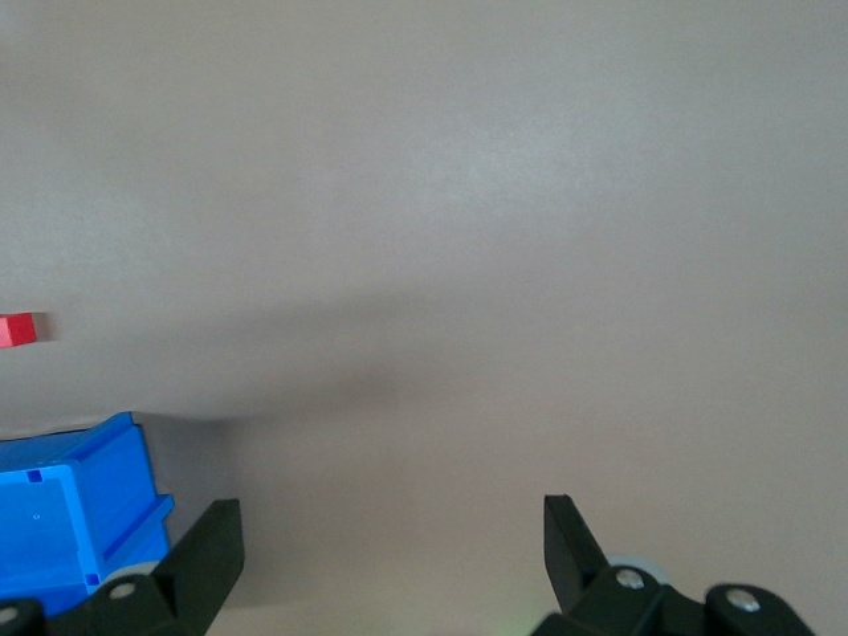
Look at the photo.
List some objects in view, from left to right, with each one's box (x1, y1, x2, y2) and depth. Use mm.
1. blue plastic bin: [0, 413, 174, 615], 488 mm
2. red cube: [0, 313, 37, 348], 587 mm

